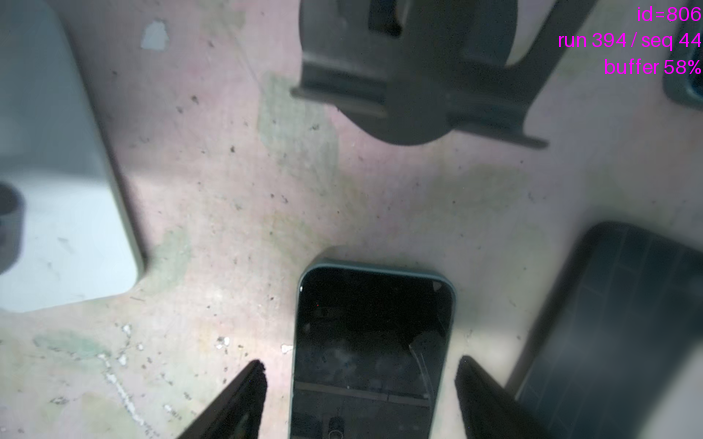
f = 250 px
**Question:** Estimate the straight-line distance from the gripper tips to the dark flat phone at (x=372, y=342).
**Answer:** 2.5 centimeters

